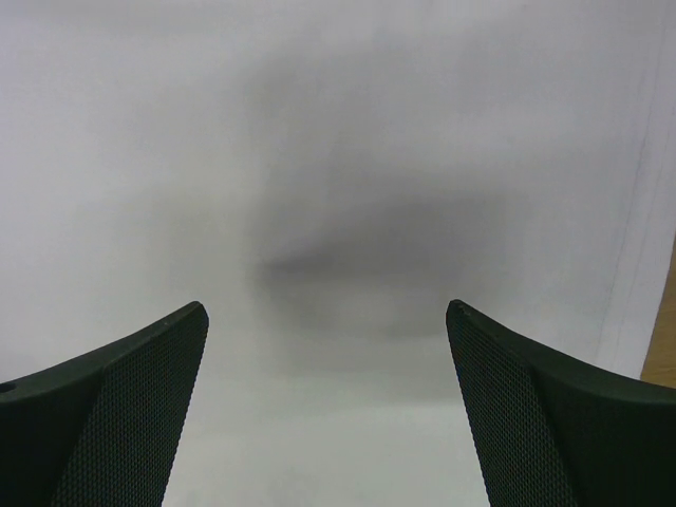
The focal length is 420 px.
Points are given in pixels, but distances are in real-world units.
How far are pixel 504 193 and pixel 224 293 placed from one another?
12.2cm

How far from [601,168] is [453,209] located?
0.051 metres

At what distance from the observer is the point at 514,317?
166 mm

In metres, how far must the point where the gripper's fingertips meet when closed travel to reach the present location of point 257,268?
0.042

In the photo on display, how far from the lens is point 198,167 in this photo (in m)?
0.164

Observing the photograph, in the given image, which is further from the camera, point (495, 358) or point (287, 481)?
point (287, 481)

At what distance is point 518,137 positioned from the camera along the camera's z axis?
141 millimetres

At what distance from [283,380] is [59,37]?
0.546ft

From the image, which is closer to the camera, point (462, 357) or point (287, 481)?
point (462, 357)

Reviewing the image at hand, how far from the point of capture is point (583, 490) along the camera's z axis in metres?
0.069

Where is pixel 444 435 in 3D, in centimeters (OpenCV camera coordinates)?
(4.9, 8.5, 19.4)

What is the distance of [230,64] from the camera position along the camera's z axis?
0.483 feet

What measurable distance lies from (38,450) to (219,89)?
125 mm

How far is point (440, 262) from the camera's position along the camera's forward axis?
16.2 centimetres

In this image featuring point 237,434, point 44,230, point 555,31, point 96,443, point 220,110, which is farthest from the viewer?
point 237,434

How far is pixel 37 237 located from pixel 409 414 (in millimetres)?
190

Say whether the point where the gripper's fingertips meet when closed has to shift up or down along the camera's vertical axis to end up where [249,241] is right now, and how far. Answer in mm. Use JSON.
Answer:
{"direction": "up", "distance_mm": 26}

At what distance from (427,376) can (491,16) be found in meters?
0.140

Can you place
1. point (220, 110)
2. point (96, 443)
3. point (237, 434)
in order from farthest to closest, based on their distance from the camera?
point (237, 434) > point (220, 110) > point (96, 443)

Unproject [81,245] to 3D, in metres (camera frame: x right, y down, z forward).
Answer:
(-0.117, -0.005, 0.186)

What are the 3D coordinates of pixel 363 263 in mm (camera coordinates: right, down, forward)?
(9, 3, 168)

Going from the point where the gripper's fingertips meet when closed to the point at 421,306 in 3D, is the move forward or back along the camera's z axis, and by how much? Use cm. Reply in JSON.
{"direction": "forward", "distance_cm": 2.2}

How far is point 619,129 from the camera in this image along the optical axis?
0.136 m

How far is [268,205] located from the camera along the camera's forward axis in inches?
6.49

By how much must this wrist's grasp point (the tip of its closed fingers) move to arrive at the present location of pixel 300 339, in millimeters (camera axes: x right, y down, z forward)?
(-12, 18, 37)

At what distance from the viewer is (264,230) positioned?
0.169 meters

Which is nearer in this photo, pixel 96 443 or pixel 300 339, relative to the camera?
pixel 96 443
